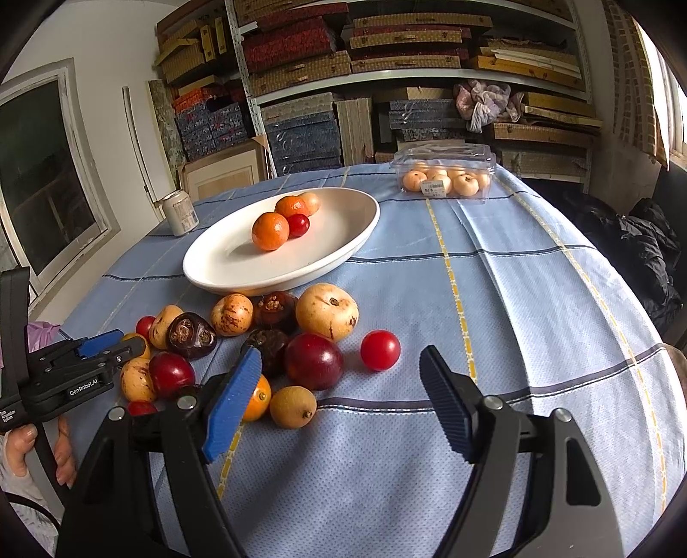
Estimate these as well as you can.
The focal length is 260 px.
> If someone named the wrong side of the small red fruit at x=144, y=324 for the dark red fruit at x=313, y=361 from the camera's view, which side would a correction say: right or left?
right
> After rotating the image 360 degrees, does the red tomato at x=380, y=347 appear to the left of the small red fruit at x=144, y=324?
no
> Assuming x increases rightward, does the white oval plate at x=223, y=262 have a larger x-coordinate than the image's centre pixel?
no
